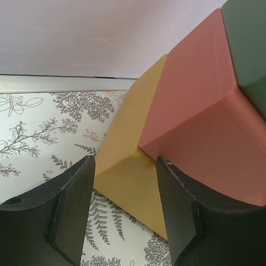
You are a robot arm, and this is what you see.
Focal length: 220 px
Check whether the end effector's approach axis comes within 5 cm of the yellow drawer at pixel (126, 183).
yes
